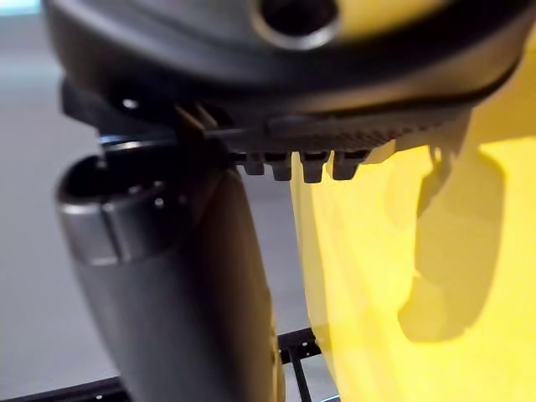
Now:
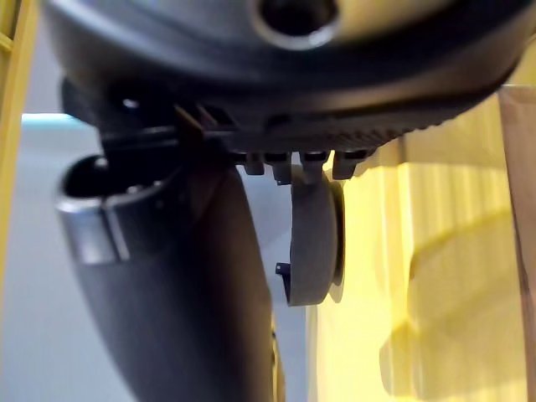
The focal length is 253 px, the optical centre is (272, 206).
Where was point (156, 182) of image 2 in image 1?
on the gripper
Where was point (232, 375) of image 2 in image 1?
on the gripper
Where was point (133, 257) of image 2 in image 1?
on the gripper
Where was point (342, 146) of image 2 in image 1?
on the gripper
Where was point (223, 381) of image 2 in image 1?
on the gripper
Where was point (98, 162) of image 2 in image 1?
on the gripper
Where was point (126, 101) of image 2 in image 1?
on the gripper
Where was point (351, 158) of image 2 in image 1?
on the gripper
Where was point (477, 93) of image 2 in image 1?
on the gripper
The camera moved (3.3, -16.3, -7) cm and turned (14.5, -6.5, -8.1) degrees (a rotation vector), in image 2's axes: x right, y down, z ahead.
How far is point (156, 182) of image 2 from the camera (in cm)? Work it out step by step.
Same point in image 1: it moves with the camera, so can't triangulate
Estimated depth ≈ 4.9 cm
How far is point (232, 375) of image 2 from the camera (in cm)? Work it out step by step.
Same point in image 1: it moves with the camera, so can't triangulate
Estimated depth ≈ 6.4 cm
